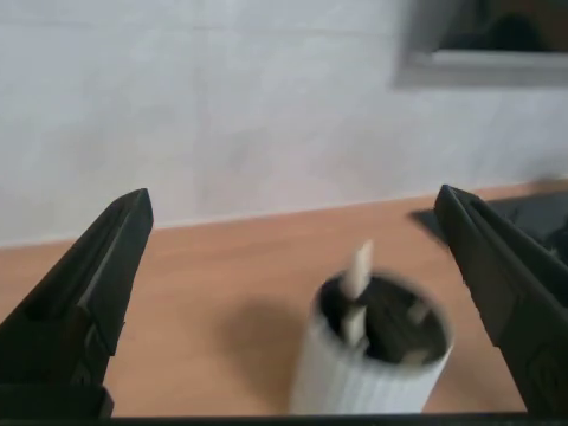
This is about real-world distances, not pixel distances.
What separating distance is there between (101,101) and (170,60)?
14.4 centimetres

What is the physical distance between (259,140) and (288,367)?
478 mm

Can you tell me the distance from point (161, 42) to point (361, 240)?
56.4 cm

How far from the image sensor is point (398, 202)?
104.6 cm

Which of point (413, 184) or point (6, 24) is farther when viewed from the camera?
point (413, 184)

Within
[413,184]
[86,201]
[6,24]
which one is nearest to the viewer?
[6,24]

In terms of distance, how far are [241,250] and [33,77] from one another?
1.552 ft

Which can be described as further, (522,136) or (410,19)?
(522,136)

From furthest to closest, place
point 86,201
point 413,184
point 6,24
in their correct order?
point 413,184 > point 86,201 > point 6,24

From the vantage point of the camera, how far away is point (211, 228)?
82.6cm

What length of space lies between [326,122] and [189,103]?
310 mm

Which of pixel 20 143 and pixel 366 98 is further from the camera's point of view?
pixel 366 98

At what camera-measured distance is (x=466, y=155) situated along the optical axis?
113.5 centimetres

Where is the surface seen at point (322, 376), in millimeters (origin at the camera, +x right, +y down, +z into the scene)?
(41, 176, 411)

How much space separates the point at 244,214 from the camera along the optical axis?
0.917 m

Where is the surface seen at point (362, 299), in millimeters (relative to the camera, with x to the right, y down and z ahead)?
(85, 95, 421)

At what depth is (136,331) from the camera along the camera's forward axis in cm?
57.6

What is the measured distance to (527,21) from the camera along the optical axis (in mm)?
825

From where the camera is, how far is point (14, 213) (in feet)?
2.377

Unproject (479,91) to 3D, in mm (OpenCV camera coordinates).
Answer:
(505, -314, 1011)

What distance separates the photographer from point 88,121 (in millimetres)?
680

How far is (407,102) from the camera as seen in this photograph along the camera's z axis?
0.936 m

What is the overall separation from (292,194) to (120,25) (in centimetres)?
51.7
